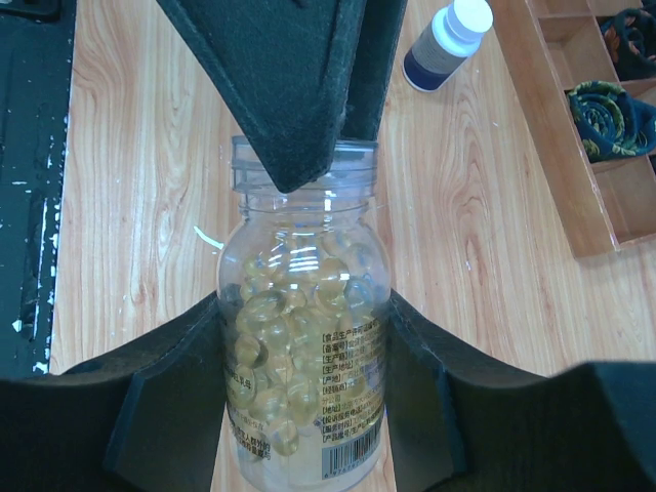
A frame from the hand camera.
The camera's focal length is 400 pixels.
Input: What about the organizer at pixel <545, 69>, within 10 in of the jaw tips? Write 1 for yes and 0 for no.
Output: 0
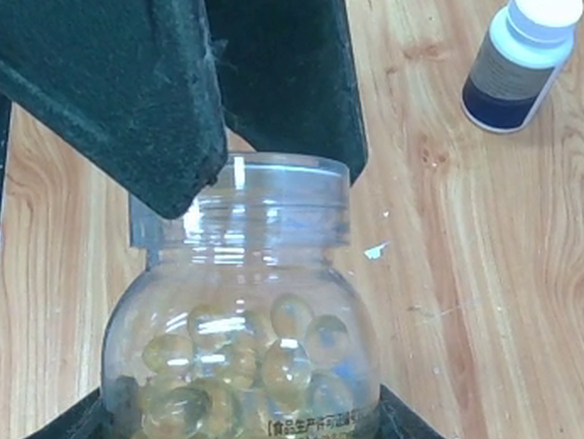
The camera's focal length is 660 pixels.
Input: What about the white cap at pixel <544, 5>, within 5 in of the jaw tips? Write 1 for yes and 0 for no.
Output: 0
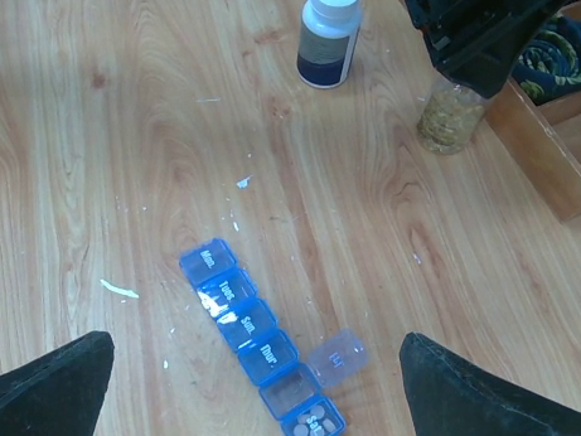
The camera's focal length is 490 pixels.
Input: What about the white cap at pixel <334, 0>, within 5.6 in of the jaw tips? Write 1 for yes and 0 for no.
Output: 0
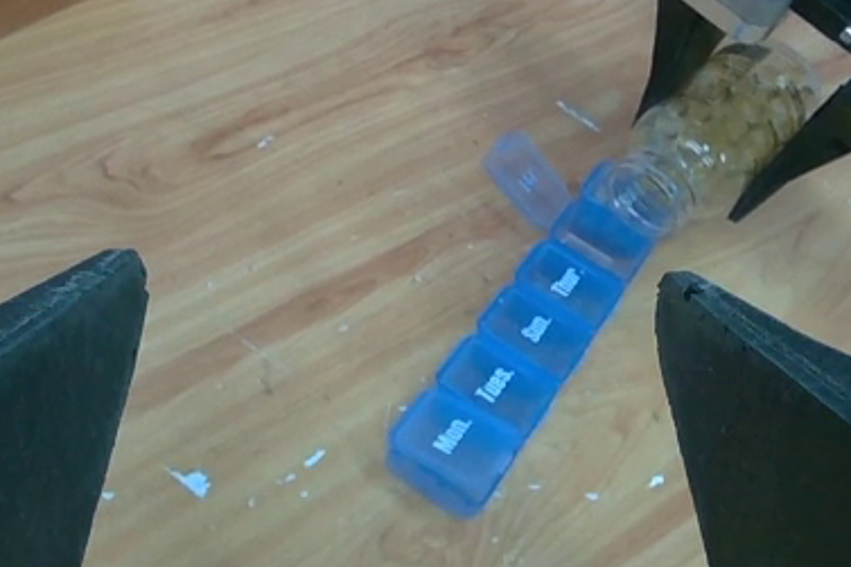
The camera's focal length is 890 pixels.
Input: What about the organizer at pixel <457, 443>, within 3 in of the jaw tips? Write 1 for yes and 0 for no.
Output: 0
